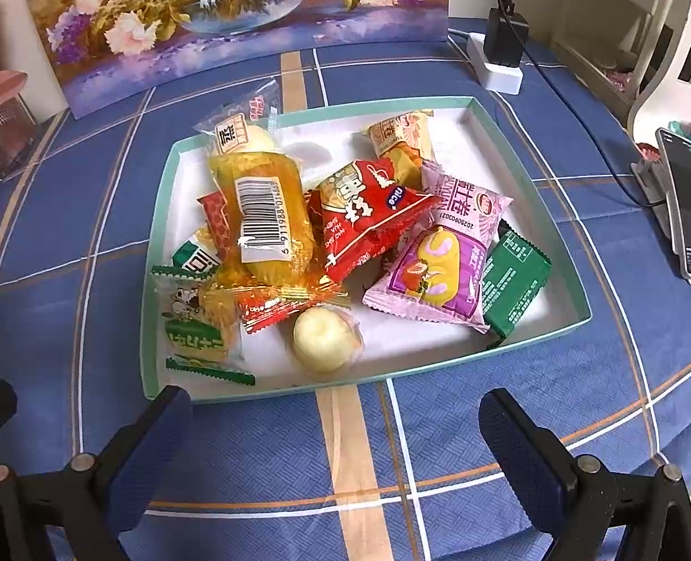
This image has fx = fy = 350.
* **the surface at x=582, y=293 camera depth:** 19.3 cm
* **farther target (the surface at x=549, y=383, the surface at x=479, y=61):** the surface at x=479, y=61
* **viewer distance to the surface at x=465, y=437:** 18.5 cm
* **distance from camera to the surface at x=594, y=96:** 35.1 cm
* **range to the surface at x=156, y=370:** 19.6 cm
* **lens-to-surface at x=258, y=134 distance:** 23.9 cm
